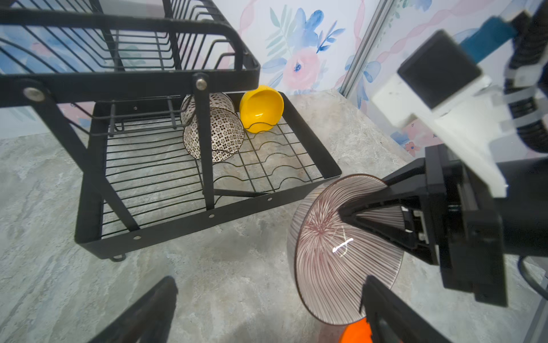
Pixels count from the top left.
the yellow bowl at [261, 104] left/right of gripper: left
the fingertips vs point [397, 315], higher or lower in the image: higher
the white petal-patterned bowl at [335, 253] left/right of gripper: right
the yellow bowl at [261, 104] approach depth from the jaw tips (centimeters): 43.4
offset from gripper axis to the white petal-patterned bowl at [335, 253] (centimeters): right: 7.1, down: 7.0
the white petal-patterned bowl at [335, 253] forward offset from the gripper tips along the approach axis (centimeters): 8.4
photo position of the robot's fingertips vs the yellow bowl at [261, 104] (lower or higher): lower
